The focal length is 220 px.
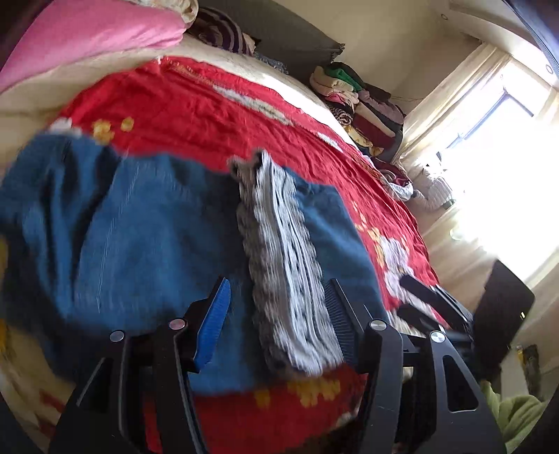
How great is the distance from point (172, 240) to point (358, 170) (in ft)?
1.789

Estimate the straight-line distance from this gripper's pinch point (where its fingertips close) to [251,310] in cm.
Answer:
3.1

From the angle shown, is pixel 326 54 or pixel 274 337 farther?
pixel 326 54

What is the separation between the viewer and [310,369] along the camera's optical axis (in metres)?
0.122

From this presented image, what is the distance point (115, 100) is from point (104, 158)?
0.559 ft

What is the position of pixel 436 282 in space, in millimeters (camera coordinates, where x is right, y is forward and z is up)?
(471, 498, -156)

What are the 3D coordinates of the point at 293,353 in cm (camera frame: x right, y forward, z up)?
(1.0, 12.4, -8.1)

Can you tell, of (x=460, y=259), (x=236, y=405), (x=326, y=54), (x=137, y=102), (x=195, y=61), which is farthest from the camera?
(x=326, y=54)

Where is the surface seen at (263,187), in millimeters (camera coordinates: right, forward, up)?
(-12, 185, 37)

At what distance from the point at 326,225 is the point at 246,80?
1.782 ft

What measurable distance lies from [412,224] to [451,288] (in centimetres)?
114.2

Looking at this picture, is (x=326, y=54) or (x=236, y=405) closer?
(x=236, y=405)

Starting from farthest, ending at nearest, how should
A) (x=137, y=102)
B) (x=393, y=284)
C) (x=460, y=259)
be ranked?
(x=460, y=259)
(x=393, y=284)
(x=137, y=102)

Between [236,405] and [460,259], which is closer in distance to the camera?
[236,405]

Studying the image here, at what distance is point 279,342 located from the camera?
0.408 ft

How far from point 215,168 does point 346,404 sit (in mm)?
280

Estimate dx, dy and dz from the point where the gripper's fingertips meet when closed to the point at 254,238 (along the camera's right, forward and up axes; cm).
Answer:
(-1.7, 3.1, 2.8)

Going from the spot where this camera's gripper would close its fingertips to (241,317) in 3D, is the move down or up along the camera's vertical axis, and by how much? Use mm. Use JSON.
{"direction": "down", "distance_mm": 25}

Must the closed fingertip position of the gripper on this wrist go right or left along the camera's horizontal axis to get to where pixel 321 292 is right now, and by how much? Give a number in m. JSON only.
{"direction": "right", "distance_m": 0.038}

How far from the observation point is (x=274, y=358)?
0.125 meters

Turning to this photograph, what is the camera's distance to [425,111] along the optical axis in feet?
4.830

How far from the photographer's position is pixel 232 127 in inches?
10.93

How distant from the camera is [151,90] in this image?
202 millimetres

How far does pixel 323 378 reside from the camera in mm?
153

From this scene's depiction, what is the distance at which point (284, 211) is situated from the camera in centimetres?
19.5

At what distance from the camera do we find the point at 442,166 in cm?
171.1

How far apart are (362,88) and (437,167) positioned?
107.4 centimetres
